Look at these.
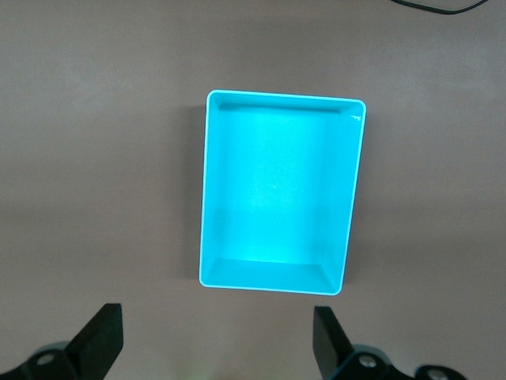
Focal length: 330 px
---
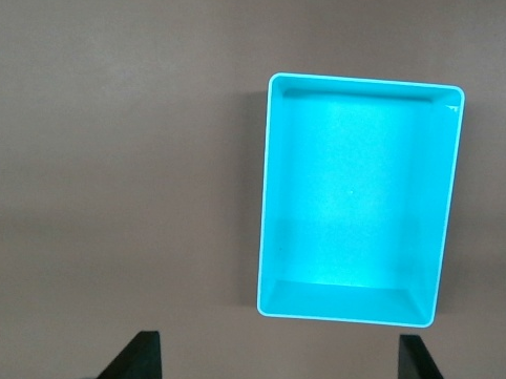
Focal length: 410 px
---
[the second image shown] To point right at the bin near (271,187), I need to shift 39 mm to the left and 22 mm up.
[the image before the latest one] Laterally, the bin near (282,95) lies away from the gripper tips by 74 mm to the right.
